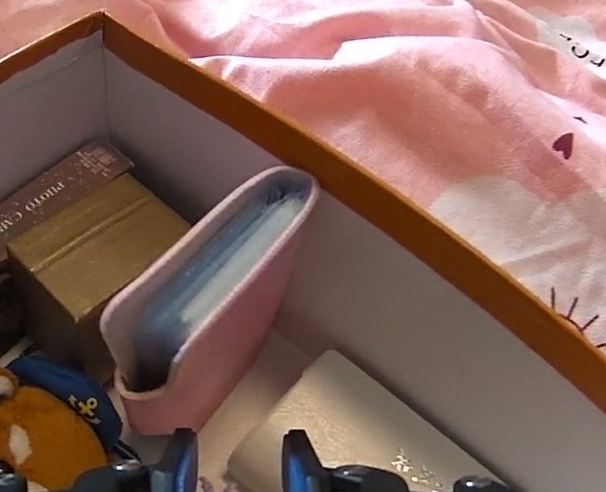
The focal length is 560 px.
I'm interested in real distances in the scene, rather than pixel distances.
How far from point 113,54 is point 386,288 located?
13.1cm

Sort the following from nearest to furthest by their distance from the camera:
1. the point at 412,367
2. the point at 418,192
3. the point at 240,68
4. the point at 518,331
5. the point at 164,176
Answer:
the point at 518,331
the point at 412,367
the point at 164,176
the point at 418,192
the point at 240,68

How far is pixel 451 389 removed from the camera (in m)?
0.187

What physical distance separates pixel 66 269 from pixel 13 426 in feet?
0.186

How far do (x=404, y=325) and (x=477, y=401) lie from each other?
0.121ft

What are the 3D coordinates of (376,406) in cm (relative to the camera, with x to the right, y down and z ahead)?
(2.9, 6.0, 20.8)

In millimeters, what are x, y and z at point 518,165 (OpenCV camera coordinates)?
(104, -40, 257)

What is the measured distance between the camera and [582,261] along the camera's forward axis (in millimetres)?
250

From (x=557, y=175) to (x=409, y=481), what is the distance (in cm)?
15.6

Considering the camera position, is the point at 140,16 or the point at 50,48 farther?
the point at 140,16

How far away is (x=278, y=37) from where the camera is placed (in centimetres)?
32.0

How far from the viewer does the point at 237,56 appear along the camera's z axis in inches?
12.77

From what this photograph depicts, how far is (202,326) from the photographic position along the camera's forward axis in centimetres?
13.8

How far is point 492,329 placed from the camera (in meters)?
0.157

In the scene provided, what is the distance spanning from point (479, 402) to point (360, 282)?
58 mm

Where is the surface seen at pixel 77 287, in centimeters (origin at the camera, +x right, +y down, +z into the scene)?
(-7.5, 1.3, 17.8)

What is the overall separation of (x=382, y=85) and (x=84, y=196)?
15.0 centimetres

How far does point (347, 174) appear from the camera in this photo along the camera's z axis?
160 mm

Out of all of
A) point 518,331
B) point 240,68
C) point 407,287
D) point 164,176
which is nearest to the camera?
point 518,331

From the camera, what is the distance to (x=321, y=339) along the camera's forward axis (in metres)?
0.224

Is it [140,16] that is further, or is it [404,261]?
[140,16]

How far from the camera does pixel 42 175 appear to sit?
211 millimetres

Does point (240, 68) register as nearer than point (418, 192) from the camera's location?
No
